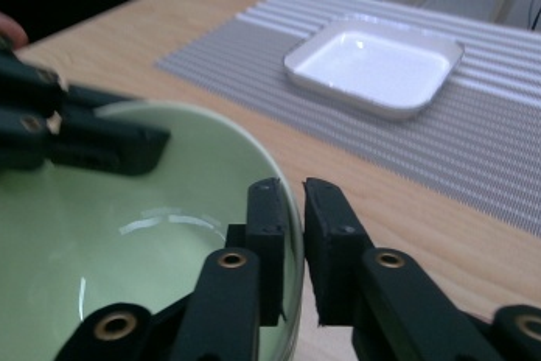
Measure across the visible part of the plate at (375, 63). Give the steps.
True size ≈ 14.5 cm
Edge pixels: (310, 37), (440, 87)
Size in the image = √((440 - 310)² + (87 - 37)²) = 139 px
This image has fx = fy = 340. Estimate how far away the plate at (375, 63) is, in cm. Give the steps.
Depth = focal length × true size / size in the image = 340 × 14.5 / 139 = 35.5 cm
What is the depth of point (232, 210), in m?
0.149
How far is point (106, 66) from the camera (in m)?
0.397
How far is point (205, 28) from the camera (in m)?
0.443
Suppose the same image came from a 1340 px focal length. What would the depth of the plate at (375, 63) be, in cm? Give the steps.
Depth = focal length × true size / size in the image = 1340 × 14.5 / 139 = 139.8 cm
